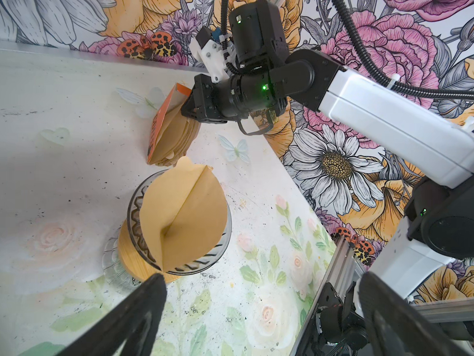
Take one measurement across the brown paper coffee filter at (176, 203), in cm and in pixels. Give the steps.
Real size ≈ 8.6 cm
Edges: (160, 175), (205, 253)
Size in pixels = √((205 − 160)² + (253 − 175)²) = 90 px
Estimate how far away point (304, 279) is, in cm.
51.3
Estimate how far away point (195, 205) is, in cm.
24.9
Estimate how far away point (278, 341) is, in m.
0.392
